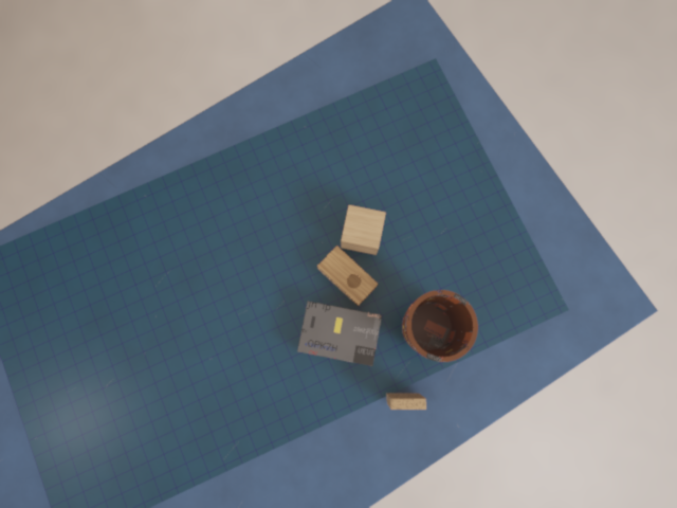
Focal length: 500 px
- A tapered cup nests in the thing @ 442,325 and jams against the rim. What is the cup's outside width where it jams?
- 6.2 centimeters
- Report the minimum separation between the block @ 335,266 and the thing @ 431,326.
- 4.3 centimeters
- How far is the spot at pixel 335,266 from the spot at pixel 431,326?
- 13.0 centimeters
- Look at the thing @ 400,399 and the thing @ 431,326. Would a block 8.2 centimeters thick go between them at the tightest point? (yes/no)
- No
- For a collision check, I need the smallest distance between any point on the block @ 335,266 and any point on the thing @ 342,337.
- 0.6 centimeters
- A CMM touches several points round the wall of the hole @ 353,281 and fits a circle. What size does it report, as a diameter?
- 1.6 centimeters
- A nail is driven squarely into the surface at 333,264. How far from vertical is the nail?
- 0 deg
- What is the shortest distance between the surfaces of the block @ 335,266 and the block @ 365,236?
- 0.4 centimeters
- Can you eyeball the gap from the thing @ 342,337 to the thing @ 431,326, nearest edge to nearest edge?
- 2.4 centimeters
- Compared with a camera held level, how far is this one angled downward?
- 81 deg
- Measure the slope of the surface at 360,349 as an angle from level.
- 0 deg
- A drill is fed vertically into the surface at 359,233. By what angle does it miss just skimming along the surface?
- 90 deg
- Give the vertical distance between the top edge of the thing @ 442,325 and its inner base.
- 7.9 centimeters
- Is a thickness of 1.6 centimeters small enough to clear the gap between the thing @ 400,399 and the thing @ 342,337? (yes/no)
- Yes
